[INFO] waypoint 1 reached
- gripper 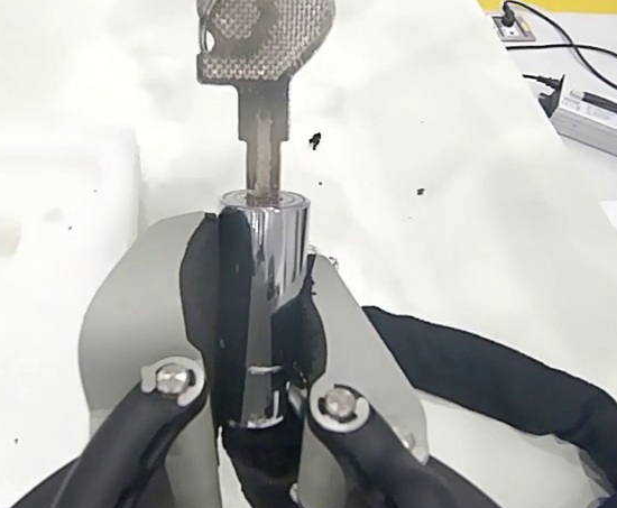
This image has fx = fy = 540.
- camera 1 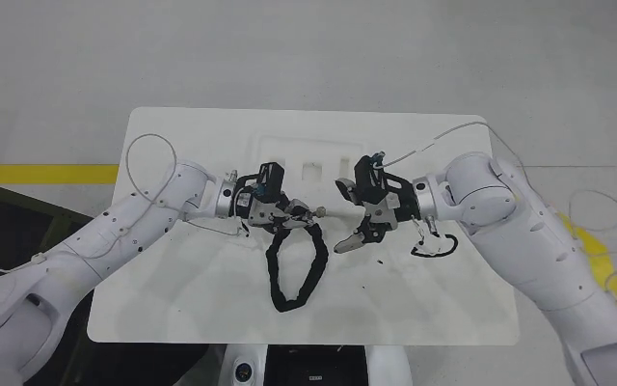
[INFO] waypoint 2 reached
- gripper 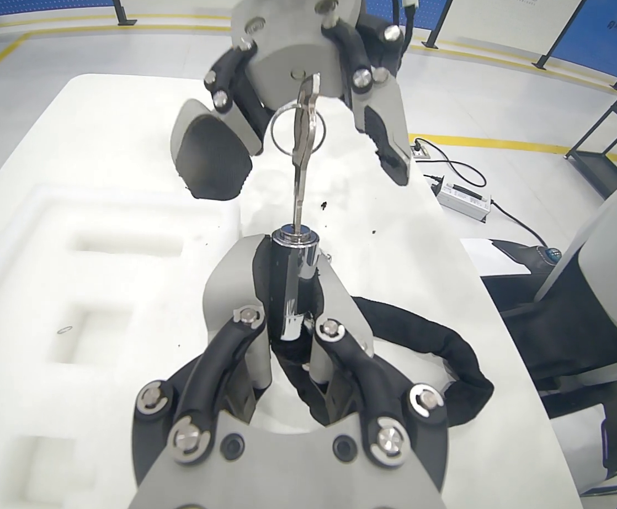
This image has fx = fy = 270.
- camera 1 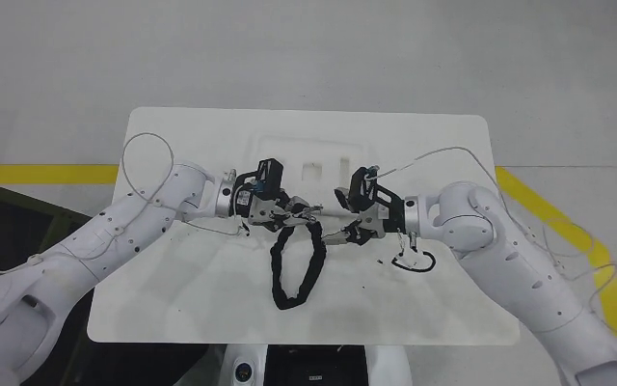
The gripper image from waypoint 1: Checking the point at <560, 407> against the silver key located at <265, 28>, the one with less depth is the silver key located at <265, 28>.
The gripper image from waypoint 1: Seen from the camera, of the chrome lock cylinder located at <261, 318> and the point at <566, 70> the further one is the point at <566, 70>.
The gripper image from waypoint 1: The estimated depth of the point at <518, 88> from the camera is 16.8 inches.
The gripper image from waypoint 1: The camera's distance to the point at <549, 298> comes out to 12.3 inches.
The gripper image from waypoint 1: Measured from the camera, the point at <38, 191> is 9.7 inches away.
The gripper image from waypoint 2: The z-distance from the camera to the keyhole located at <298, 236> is 4.1 inches.
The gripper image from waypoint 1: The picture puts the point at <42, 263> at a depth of 8.9 inches.
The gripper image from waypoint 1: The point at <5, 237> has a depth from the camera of 9.2 inches.
